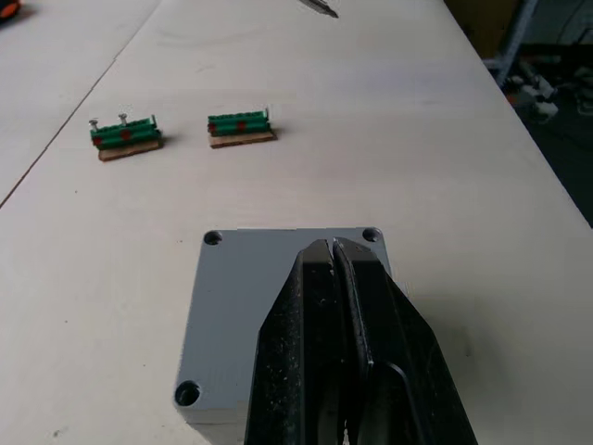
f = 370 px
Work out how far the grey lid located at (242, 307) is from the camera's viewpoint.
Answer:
132 millimeters.
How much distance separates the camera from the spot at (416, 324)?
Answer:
66 millimeters.
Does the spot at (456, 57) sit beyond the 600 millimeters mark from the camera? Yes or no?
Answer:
No.
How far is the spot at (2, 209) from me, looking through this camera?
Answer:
240 millimeters.
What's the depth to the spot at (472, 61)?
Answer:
366 millimeters.
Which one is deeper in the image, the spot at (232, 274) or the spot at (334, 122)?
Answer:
The spot at (334, 122).
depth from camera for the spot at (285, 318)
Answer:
66 millimeters.
